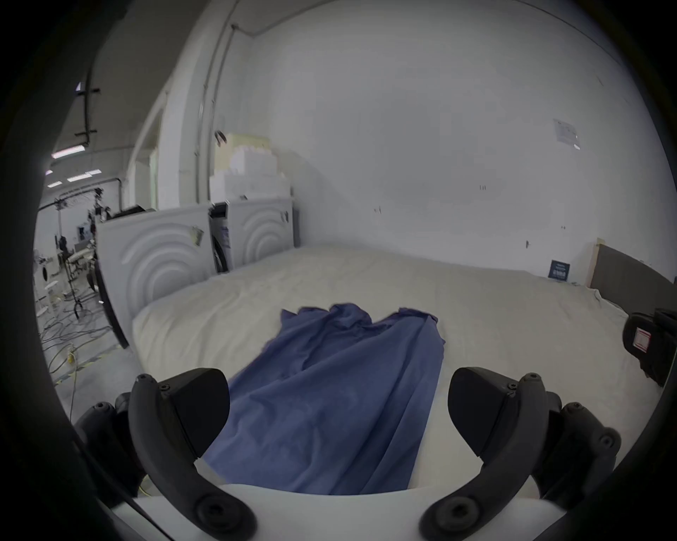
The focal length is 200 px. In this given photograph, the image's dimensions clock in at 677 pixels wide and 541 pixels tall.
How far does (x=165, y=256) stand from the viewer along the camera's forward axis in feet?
2.058

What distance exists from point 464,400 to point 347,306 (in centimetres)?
40.9

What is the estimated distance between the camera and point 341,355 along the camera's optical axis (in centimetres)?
35.6

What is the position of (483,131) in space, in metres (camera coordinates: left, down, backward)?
(-0.837, -0.807, -0.762)

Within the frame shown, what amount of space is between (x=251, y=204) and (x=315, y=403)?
1054mm

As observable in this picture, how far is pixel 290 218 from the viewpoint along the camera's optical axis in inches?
53.51

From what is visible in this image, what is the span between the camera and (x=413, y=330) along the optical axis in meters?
0.418

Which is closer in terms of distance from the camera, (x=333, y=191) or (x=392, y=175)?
(x=392, y=175)

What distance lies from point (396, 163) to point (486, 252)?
76.3cm

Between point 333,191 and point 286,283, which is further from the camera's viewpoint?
point 333,191

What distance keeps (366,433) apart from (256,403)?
0.577 feet

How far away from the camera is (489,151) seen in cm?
79.2

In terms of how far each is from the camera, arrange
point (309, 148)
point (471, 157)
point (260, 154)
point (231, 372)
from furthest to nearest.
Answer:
1. point (309, 148)
2. point (260, 154)
3. point (471, 157)
4. point (231, 372)

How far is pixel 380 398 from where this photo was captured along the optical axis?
0.281 m

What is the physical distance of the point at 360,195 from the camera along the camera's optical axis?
124.8cm

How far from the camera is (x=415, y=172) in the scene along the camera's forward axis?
1.046 metres

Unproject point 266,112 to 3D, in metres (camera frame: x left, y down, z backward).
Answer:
(0.657, -1.444, -1.362)

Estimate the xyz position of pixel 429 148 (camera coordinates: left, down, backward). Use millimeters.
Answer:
(-532, -723, -959)

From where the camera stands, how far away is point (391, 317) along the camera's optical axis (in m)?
0.490

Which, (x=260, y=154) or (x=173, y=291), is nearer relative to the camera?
(x=173, y=291)

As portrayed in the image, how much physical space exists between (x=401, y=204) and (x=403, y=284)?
2.086ft

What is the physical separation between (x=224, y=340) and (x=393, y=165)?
1.228 meters

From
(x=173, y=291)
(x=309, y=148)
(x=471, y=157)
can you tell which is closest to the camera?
(x=173, y=291)
